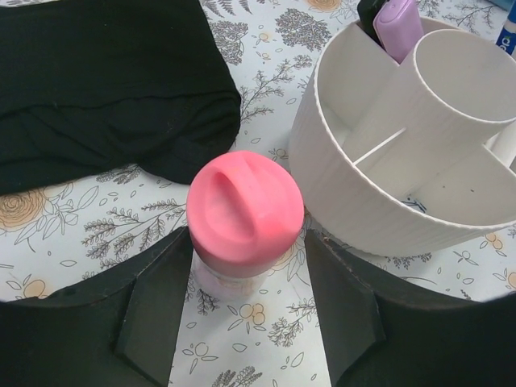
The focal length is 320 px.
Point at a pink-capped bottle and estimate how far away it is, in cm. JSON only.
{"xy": [244, 201], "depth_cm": 10.7}
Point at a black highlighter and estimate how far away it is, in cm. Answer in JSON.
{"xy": [366, 12], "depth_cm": 18.3}
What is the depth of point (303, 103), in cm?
19.1
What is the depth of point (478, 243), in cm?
25.5
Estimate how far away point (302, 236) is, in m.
0.24
